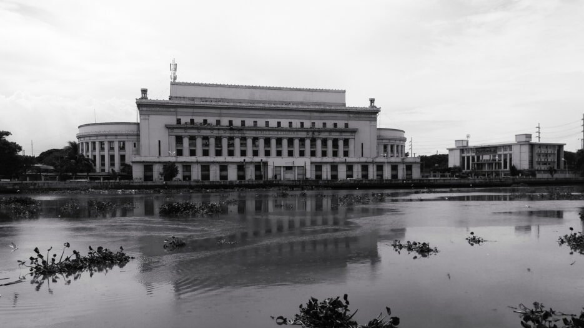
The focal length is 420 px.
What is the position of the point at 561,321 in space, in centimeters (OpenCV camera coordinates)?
(598, 350, 923)

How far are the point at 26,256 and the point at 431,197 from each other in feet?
145

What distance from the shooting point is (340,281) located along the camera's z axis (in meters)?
12.6

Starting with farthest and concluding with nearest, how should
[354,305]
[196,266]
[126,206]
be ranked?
[126,206] → [196,266] → [354,305]

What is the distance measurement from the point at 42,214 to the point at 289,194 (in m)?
31.8

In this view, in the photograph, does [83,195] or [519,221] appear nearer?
[519,221]

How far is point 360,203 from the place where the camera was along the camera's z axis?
4116 cm

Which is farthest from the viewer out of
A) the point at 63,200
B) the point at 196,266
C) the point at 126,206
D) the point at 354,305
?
the point at 63,200

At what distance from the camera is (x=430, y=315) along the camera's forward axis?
32.1ft

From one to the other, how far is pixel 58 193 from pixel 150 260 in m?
54.8

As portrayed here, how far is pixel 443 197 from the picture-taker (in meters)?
50.9

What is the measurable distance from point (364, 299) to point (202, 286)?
15.5 ft

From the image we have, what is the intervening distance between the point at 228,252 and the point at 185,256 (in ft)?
5.52

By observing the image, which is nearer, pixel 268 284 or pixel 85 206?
pixel 268 284

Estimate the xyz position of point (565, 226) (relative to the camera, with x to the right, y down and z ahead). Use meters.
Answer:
(15.40, 3.51, 23.46)

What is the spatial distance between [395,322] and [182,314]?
16.3ft

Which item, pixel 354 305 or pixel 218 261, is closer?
pixel 354 305

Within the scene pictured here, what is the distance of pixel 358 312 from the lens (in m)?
10.0

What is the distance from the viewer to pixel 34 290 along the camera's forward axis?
1229 cm

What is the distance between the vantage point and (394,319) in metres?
8.91

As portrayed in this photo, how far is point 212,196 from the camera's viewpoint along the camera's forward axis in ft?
179

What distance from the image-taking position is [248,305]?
34.9 ft

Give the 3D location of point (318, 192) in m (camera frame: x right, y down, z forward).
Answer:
(4.01, 4.25, 62.71)
